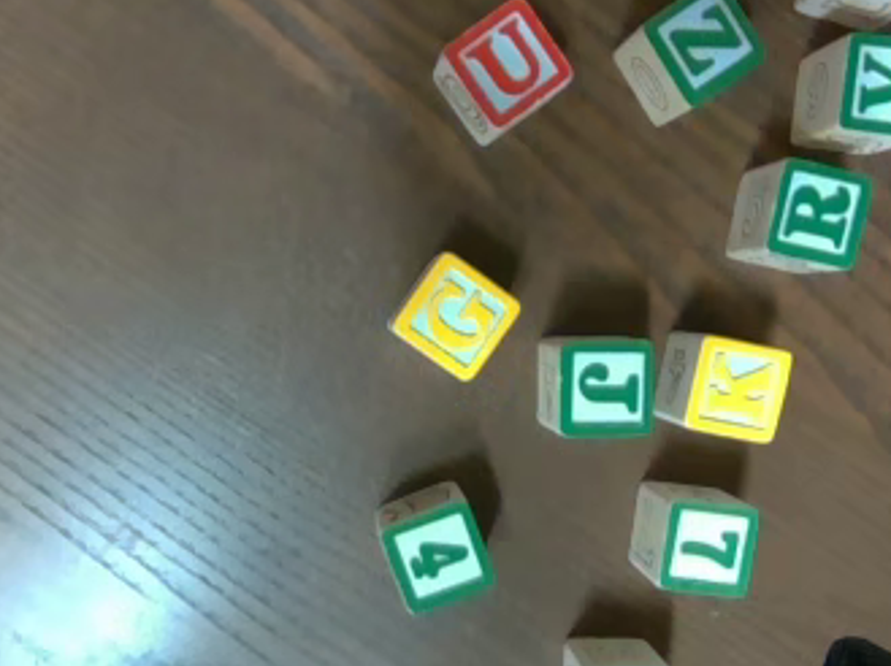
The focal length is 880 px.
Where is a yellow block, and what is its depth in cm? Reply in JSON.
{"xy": [737, 380], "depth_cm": 27.5}
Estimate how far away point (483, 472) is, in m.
0.305
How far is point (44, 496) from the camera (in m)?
0.299
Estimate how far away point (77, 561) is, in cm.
30.2
